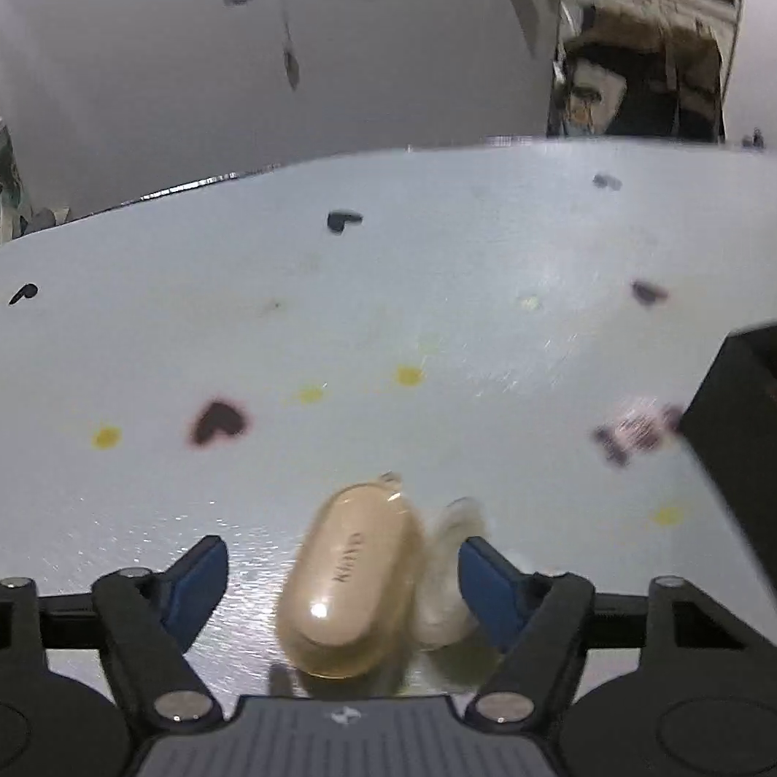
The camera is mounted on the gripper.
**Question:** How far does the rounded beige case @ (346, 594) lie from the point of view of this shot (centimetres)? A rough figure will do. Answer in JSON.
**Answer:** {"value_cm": 17}

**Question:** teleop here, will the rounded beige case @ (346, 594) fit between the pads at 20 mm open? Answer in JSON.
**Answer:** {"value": false}

